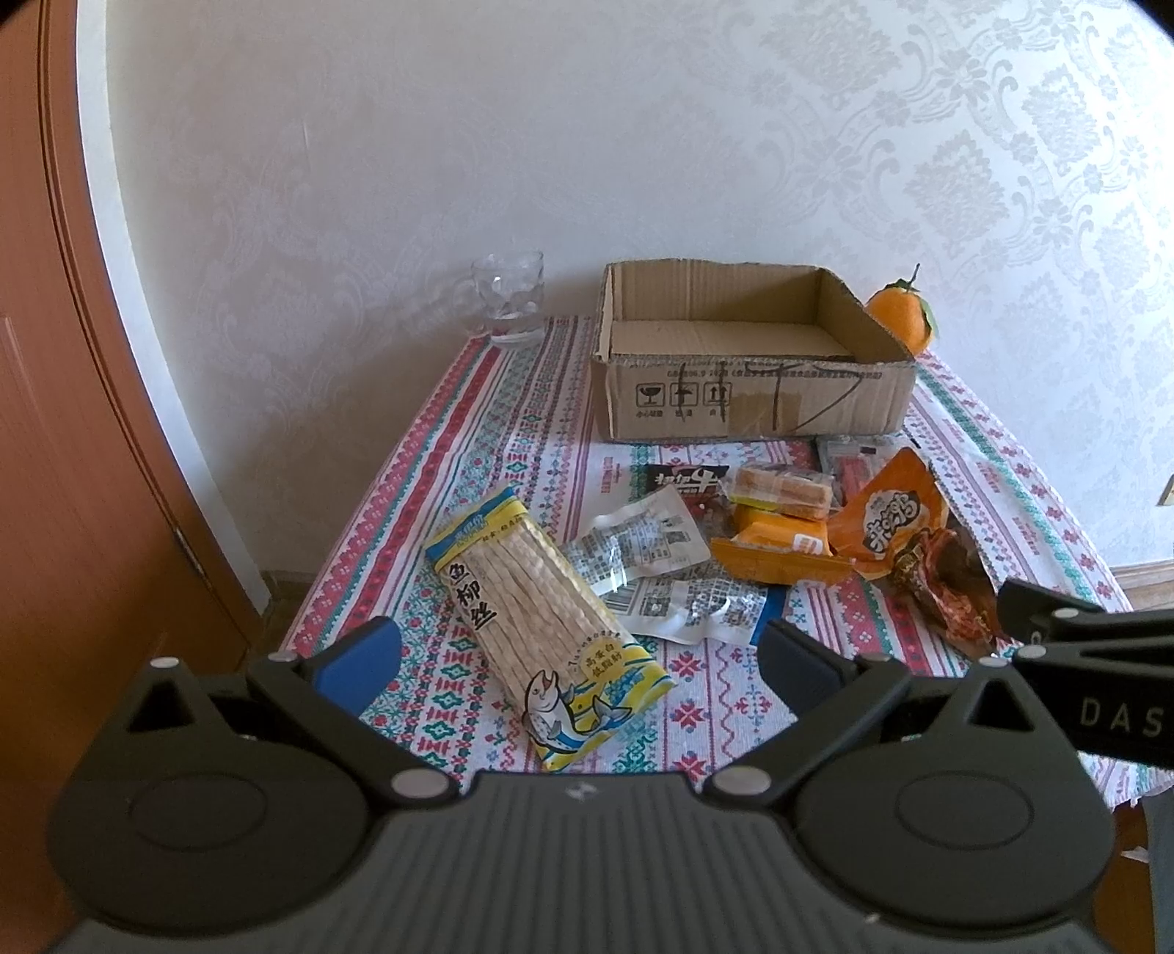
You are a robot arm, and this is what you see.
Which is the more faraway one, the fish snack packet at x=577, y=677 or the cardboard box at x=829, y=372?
cardboard box

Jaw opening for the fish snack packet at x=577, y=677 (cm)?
6

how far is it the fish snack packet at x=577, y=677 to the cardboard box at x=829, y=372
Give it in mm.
278

